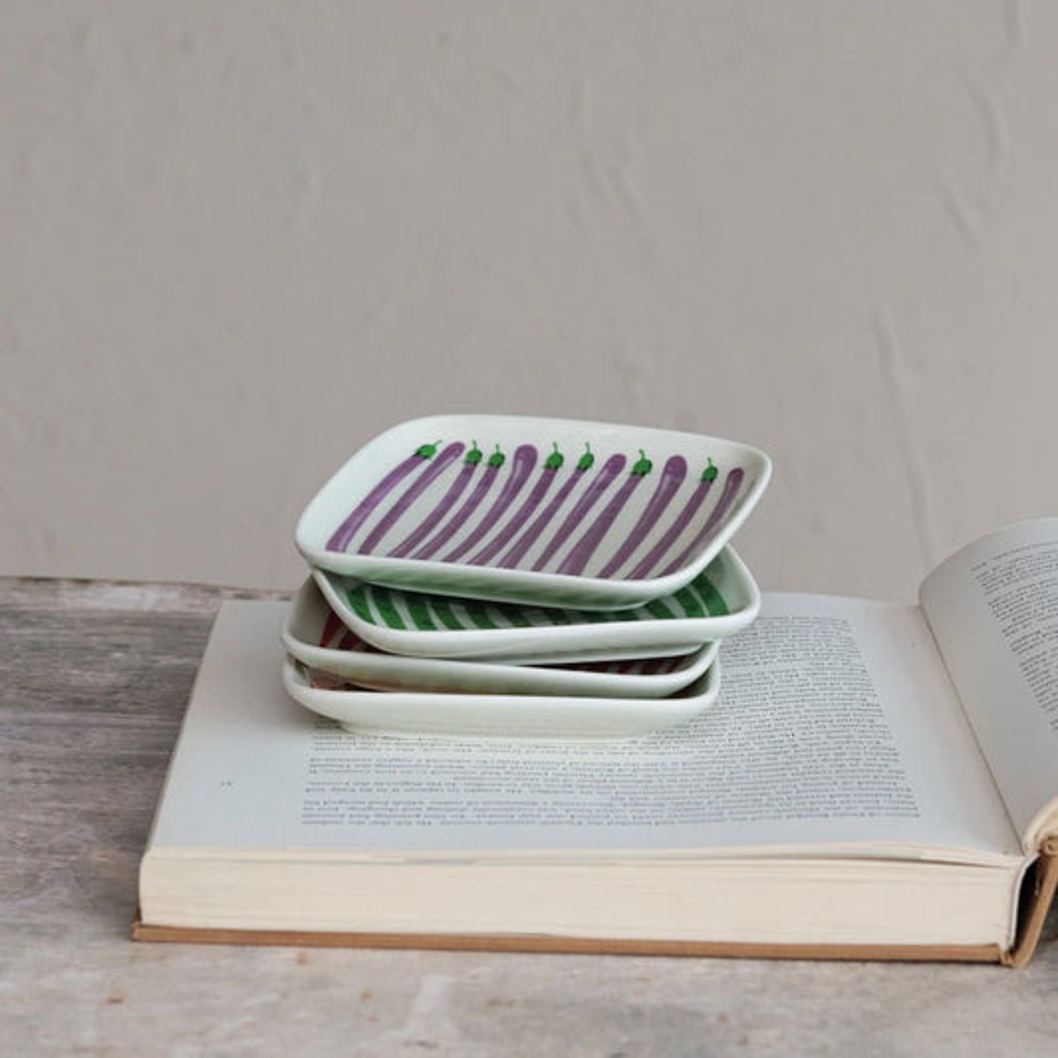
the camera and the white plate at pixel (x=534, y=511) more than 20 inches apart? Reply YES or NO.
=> YES
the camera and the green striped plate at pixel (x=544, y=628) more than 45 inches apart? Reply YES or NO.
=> NO
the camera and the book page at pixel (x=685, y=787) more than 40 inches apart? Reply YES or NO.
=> NO
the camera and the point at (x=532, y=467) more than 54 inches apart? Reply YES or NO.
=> NO
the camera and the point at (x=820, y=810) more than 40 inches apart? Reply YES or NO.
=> NO
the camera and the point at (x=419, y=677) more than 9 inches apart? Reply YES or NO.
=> YES
